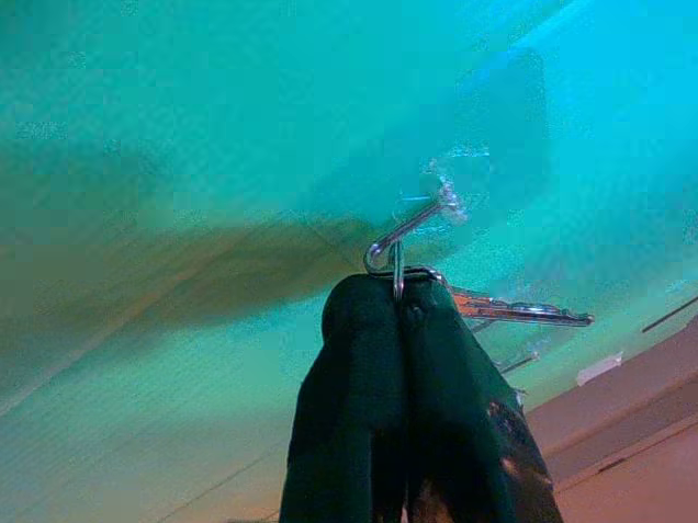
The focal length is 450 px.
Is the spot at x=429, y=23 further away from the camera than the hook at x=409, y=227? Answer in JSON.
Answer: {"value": false}
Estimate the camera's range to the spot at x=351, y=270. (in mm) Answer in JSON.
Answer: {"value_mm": 109}
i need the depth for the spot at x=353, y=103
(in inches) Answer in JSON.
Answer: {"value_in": 2.9}
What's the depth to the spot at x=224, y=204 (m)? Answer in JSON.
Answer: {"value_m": 0.080}
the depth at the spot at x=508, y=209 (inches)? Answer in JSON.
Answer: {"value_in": 4.4}
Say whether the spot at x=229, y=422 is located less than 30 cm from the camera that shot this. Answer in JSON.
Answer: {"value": true}
